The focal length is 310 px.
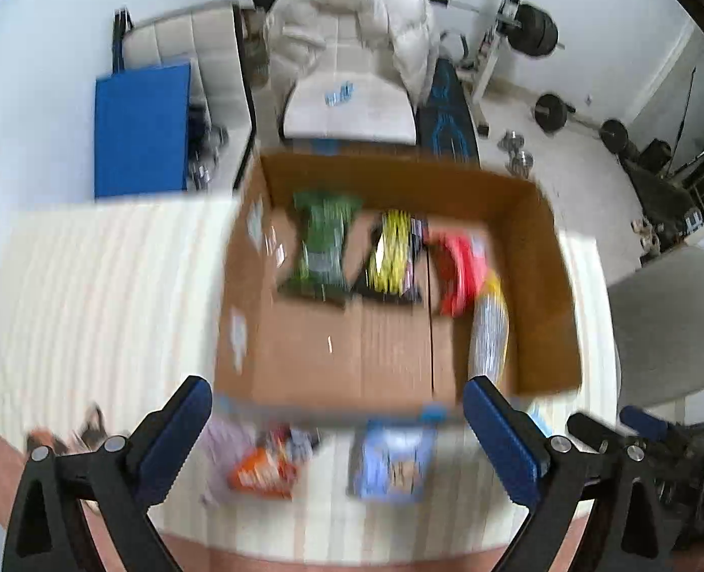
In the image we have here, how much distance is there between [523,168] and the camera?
1.294m

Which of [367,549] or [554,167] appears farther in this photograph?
[554,167]

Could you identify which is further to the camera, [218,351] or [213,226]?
[213,226]

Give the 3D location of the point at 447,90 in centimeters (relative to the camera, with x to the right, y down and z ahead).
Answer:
(48.3, -96.4, 126.9)

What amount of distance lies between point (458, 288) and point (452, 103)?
52.07 inches

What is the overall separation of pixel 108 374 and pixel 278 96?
3.508 feet

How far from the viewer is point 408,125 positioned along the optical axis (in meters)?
0.843

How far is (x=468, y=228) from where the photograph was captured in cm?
37.1

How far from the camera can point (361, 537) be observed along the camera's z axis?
0.236 metres

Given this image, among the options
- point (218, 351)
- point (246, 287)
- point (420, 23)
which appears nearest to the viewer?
point (218, 351)

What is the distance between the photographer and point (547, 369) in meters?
0.264

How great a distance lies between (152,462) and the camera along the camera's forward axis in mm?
60

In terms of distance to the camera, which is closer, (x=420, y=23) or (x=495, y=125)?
(x=420, y=23)

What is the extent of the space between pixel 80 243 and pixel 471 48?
196.1cm

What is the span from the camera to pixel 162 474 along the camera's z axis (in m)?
0.063

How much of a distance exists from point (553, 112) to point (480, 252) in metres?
1.832

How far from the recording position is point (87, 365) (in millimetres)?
264

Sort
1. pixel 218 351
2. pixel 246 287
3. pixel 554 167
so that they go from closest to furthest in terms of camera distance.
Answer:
pixel 218 351, pixel 246 287, pixel 554 167

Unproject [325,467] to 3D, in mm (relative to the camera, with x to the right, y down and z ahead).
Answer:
(-24, 173, 261)

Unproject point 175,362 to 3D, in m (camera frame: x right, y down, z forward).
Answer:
(-0.185, 0.082, 0.284)

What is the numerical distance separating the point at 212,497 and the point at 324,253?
0.284 m

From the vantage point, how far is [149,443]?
63 mm

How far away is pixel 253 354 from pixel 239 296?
0.066 m
